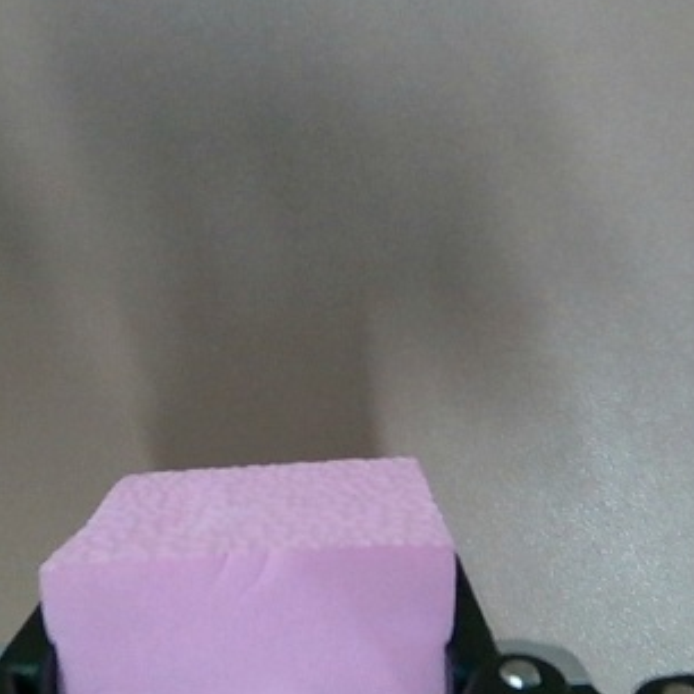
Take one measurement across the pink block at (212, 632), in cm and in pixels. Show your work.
Real span ~ 5.7 cm
Opposite edges: (51, 632), (450, 632)
Apparent span = 450 - 51 = 399 px
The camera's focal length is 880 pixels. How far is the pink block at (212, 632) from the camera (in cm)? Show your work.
Distance from the camera = focal length * real span / apparent span = 880 * 5.7 / 399 = 12.6 cm
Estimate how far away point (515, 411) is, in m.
0.238
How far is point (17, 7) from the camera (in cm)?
26.2
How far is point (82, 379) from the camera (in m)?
0.258
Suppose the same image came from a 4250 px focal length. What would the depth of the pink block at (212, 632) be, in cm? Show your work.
Distance from the camera = focal length * real span / apparent span = 4250 * 5.7 / 399 = 60.7 cm
